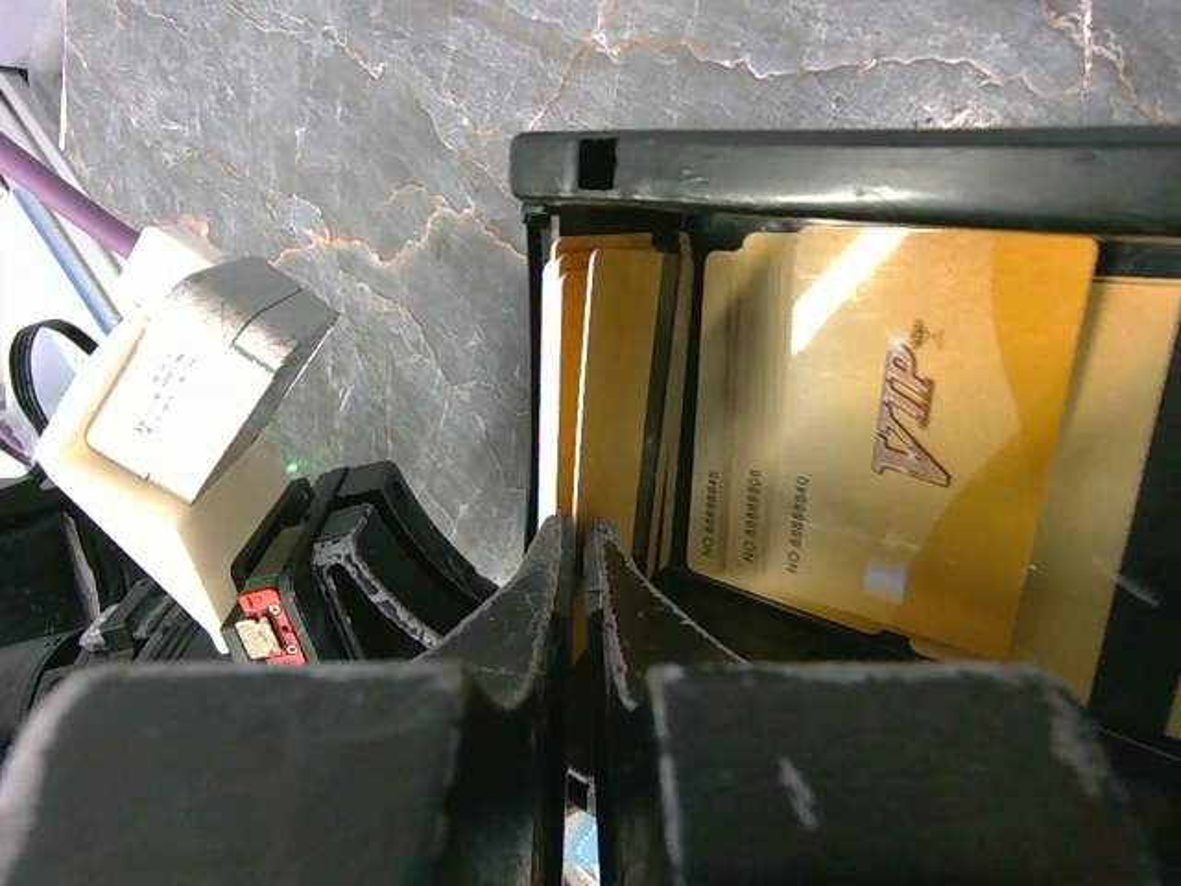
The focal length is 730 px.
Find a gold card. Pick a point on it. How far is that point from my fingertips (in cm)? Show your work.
Where the fingertips would meet: pixel (577, 531), depth ≈ 14.9 cm
Gold card: pixel (919, 346), depth ≈ 12.4 cm
Ahead = object depth − fingertip depth = 12.4 − 14.9 = -2.5 cm
Right of the fingertips ≈ 6.0 cm
Down from the fingertips ≈ -3.5 cm
Distance = √(ahead² + right² + down²) = √((-2.5)² + 6.0² + (-3.5)²) = 7.4 cm
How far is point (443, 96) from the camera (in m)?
0.221
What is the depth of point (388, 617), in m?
0.172
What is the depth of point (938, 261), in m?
0.118
